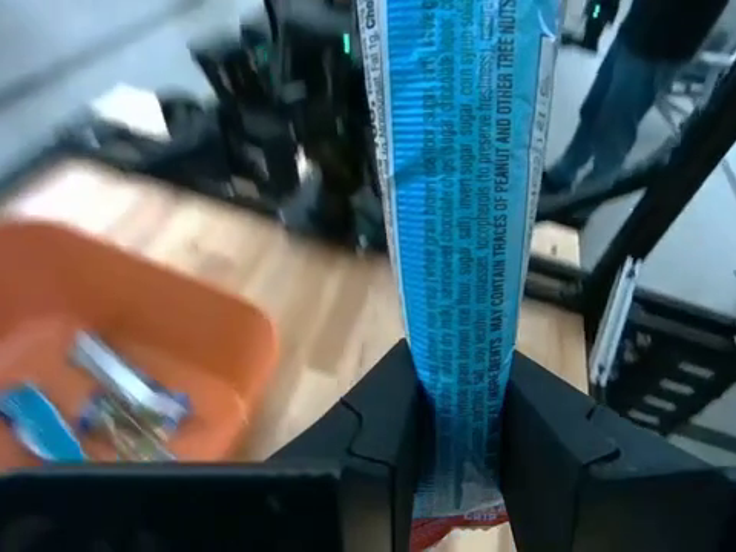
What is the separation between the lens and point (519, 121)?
64 millimetres

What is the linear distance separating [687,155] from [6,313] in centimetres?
70.6

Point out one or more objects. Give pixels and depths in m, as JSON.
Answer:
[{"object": "blue wrapper", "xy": [457, 201], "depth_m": 0.070}]

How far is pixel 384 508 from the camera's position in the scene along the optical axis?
4.9 centimetres

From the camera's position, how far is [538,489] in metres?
0.07

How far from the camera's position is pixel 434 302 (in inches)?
3.05

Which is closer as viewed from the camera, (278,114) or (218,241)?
(278,114)

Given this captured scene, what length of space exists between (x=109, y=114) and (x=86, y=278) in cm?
38.3

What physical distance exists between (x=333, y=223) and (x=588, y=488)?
0.60 meters

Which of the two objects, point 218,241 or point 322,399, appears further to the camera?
point 218,241

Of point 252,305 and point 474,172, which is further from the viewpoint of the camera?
point 252,305

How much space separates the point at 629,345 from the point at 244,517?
773mm

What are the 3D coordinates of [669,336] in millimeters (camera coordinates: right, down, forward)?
(431, 87, 669)

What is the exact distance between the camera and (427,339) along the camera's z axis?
3.15 inches

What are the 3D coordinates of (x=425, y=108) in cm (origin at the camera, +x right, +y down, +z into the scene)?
(0.8, -2.3, 6.6)

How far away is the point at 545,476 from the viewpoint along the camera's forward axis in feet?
0.22

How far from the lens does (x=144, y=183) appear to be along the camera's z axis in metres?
0.69

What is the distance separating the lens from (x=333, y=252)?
0.67 metres
